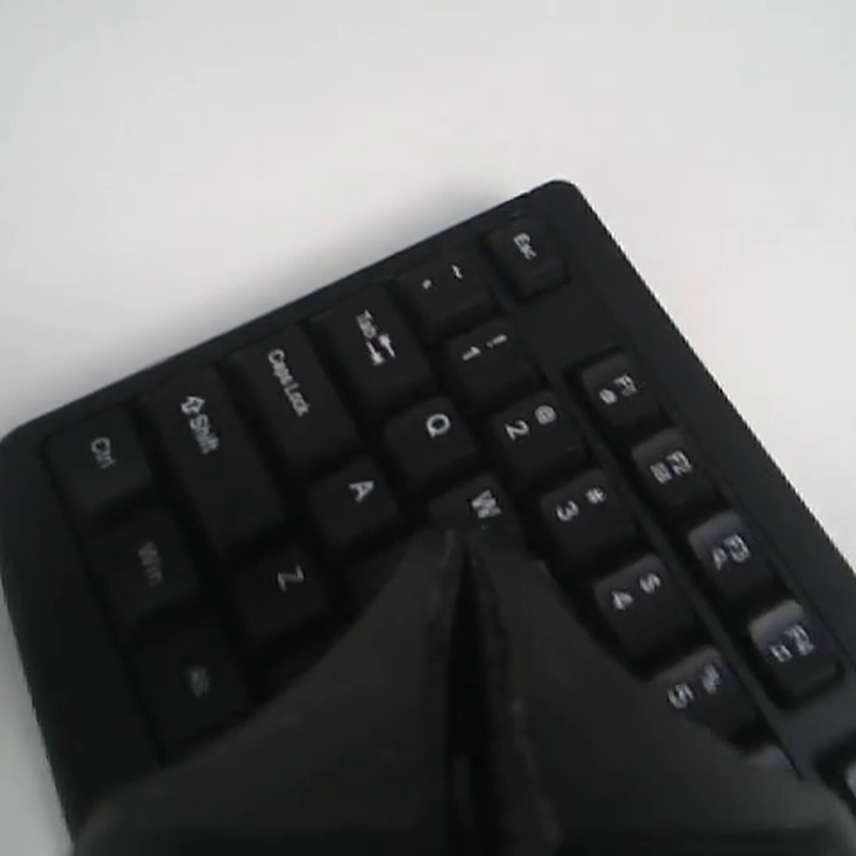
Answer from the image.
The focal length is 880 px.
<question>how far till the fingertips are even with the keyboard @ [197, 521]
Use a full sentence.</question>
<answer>For the fingertips to be even with the keyboard, the arm must advance 5 centimeters.</answer>
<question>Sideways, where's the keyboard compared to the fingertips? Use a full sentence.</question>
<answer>With respect to the gripper tips, the lateral displacement of the keyboard is 5 centimeters left.</answer>
